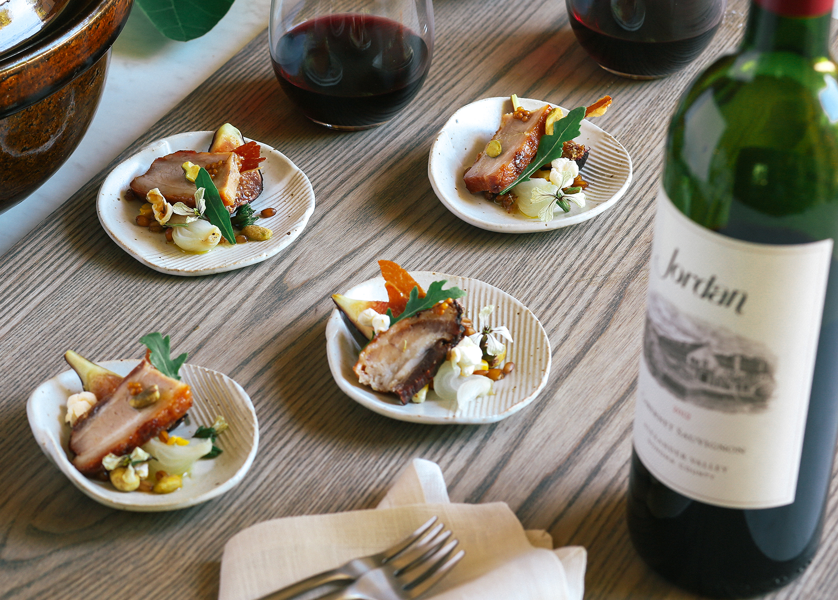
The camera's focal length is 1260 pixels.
To grasp the pork belly slice at <127, 419>, what opening width is needed? (Unit: centimetres)
2.5

To grasp the red wine in glass at <351, 69>, what opening width is needed? (Unit: centimetres)
8.9

distance camera the arugula leaf at <552, 144>
(Unit: centimetres)
69.7

